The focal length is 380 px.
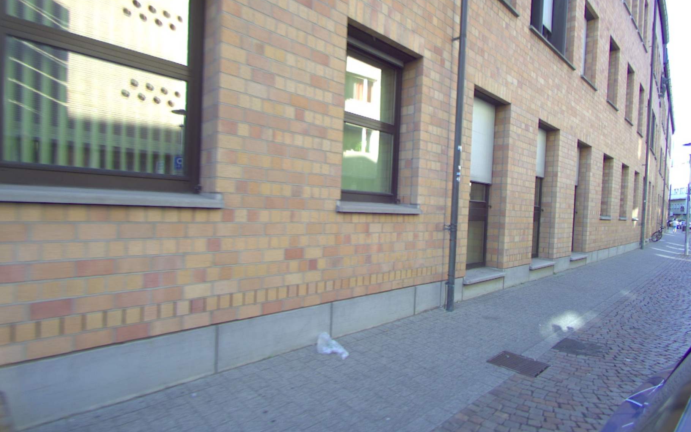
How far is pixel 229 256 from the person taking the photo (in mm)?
3338

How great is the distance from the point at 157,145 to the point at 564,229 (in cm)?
990

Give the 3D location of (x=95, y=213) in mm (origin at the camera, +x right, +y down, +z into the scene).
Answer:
(-1765, -19, 2606)

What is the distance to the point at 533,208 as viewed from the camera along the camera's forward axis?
835 centimetres

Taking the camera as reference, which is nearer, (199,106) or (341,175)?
(199,106)

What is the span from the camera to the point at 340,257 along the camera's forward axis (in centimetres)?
430

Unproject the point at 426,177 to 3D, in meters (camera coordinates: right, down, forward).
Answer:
(1.16, -0.54, 5.45)

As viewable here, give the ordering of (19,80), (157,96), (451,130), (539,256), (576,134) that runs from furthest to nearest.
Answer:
(576,134) > (539,256) > (451,130) > (157,96) > (19,80)

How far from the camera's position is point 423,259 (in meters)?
5.48

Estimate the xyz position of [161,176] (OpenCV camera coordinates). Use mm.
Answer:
(-1607, -329, 3248)

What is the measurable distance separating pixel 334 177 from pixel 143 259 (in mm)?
2093

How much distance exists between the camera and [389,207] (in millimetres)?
4802

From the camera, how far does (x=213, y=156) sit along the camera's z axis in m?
3.34

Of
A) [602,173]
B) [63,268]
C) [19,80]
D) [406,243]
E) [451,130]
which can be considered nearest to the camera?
[63,268]

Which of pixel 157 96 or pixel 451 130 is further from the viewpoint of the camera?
pixel 451 130

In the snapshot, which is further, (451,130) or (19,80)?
(451,130)

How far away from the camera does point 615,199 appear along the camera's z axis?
45.1 feet

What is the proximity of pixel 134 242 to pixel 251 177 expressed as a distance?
1.11 m

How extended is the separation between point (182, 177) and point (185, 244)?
66cm

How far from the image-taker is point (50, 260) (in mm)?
2448

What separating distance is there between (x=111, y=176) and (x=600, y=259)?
13.9 m

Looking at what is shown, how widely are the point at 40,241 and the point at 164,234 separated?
0.79 metres

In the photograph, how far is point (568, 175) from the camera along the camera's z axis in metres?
9.90
